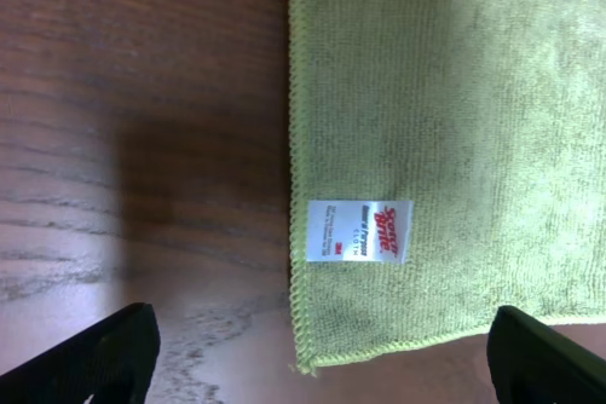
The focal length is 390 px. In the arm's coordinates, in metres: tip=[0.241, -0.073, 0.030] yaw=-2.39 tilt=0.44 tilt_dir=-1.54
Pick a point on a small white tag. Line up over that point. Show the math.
Small white tag: at (358, 230)
Spot straight below the gripper: (287, 278)
Offset right in the picture ~ 0.026 m
Offset up in the picture ~ 0.013 m
Picture right, in the arm's axes = (cos(yaw), sin(yaw)) = (cos(-2.39), sin(-2.39)) = (-0.731, -0.683)
Picture up, in the arm's axes = (-sin(yaw), cos(yaw)) = (0.683, -0.731)
Move = offset right * picture right + offset up * picture up = 0.026 * (-0.731, -0.683) + 0.013 * (0.683, -0.731) = (-0.010, -0.027) m
Goal = tip + move = (0.241, -0.073) + (-0.010, -0.027) = (0.231, -0.100) m
Length of the move = sqrt((-0.010)**2 + (-0.027)**2) = 0.029 m
Lined up before the move (within 0.02 m)? 0.029 >= 0.02, so no
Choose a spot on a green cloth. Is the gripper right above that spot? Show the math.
Green cloth: at (498, 85)
Spot straight below the gripper: (287, 278)
Offset right in the picture ~ 0.081 m
Offset up in the picture ~ 0.064 m
Picture right, in the arm's axes = (cos(yaw), sin(yaw)) = (cos(-2.39), sin(-2.39)) = (-0.731, -0.683)
Picture up, in the arm's axes = (-sin(yaw), cos(yaw)) = (0.683, -0.731)
Move = offset right * picture right + offset up * picture up = 0.081 * (-0.731, -0.683) + 0.064 * (0.683, -0.731) = (-0.015, -0.102) m
Goal = tip + move = (0.241, -0.073) + (-0.015, -0.102) = (0.226, -0.175) m
Length of the move = sqrt((-0.015)**2 + (-0.102)**2) = 0.103 m
Lined up (within 0.02 m)? 0.103 >= 0.02, so no
